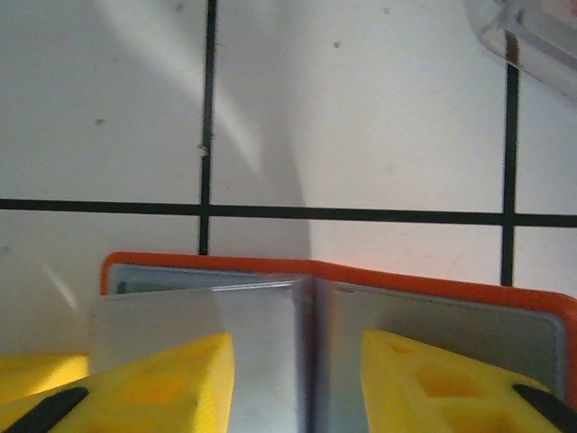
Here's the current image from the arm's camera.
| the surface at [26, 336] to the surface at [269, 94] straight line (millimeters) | 128 |
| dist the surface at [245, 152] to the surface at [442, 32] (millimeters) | 75 |
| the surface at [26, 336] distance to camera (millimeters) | 134 |
